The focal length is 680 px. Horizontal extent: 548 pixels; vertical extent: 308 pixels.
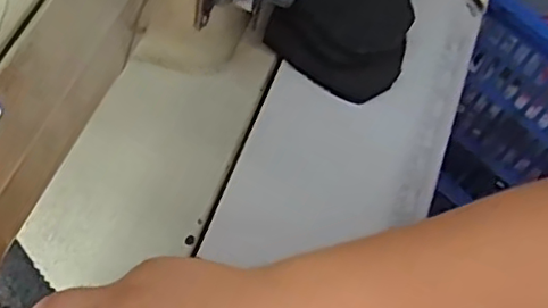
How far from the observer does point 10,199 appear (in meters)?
0.218

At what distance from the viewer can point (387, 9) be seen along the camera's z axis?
1.501 feet

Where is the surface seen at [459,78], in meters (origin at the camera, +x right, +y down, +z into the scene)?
(0.125, -0.050, 0.494)

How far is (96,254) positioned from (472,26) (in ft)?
1.045

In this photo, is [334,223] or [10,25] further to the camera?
[334,223]

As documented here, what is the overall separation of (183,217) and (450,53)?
0.754 ft

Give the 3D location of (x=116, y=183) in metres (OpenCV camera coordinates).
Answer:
(-0.093, 0.017, 0.389)

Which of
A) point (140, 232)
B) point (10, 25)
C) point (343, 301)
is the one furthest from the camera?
point (140, 232)

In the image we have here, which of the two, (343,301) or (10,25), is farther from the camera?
(343,301)

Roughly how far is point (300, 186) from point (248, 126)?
5.2 cm

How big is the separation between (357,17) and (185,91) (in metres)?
0.117

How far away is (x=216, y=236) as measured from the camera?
1.328ft

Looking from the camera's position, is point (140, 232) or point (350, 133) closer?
point (140, 232)

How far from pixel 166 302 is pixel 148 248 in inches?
3.69

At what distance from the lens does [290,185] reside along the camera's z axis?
0.418 metres

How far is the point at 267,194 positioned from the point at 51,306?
15.5cm

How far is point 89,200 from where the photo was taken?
14.98 inches

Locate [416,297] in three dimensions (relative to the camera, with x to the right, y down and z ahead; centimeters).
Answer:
(5.9, 6.1, 29.3)

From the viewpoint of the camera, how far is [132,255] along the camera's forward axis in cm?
36.7

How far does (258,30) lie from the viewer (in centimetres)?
46.8

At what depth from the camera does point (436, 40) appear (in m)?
0.496

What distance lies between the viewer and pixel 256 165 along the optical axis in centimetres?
41.5

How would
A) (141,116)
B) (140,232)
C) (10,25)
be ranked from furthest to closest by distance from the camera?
1. (141,116)
2. (140,232)
3. (10,25)
